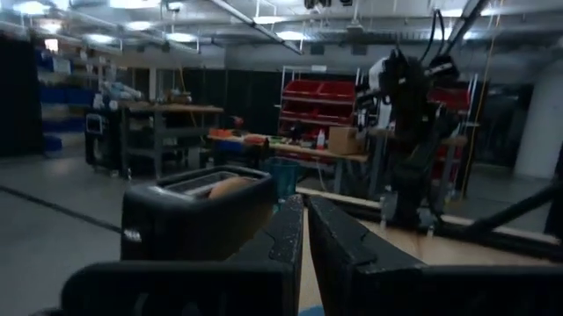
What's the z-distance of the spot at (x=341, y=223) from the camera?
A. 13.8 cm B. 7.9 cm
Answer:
B.
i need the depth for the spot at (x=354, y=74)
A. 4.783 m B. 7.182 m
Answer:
A.
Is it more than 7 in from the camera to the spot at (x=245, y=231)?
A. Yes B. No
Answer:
A.
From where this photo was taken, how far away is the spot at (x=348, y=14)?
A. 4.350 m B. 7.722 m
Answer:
A.
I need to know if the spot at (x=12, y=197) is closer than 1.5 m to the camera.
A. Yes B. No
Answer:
B.
